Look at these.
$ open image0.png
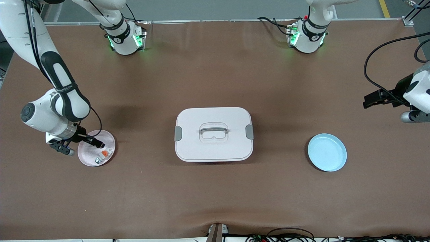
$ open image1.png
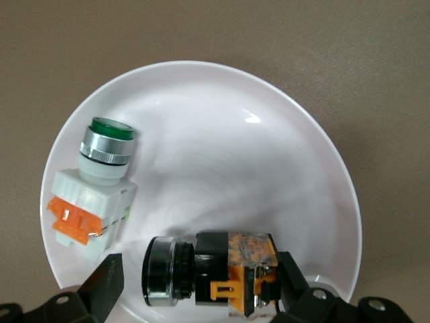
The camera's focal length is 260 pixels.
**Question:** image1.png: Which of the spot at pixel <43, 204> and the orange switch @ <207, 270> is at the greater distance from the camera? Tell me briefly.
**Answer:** The spot at pixel <43, 204>, I'd say.

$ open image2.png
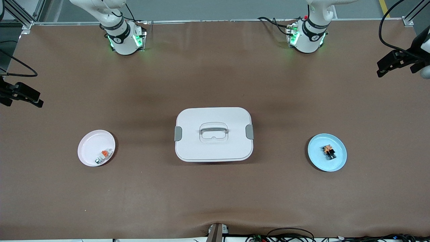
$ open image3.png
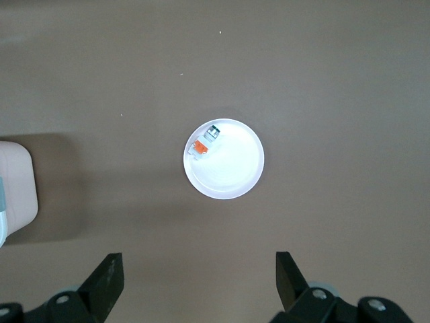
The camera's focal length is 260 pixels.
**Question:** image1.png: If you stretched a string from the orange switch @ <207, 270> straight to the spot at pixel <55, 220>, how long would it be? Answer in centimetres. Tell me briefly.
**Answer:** Around 10.4 cm.

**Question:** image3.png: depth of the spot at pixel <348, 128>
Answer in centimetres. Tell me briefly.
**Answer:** Looks like 60.9 cm.

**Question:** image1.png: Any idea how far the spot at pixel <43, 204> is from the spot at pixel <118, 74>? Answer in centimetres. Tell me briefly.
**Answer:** Roughly 9.2 cm.

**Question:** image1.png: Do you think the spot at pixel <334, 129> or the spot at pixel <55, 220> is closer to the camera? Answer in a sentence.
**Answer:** It looks like the spot at pixel <334, 129> is nearer.

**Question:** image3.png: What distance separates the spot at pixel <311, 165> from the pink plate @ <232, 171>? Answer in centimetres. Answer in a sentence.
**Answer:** The distance is about 19.0 cm.

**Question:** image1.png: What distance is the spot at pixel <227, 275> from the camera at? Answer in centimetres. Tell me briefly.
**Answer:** Approximately 12.5 cm.

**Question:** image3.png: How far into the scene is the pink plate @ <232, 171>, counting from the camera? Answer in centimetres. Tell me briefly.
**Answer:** Depth: 61.2 cm.

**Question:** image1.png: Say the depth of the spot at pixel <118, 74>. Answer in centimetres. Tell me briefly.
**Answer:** 16.1 cm, roughly.

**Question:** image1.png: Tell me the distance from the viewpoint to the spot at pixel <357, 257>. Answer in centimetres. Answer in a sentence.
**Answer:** I'd estimate 12.9 cm.

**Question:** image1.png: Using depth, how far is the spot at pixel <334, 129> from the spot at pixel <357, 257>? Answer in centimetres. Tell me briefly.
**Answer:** Roughly 6.6 cm in a straight line.

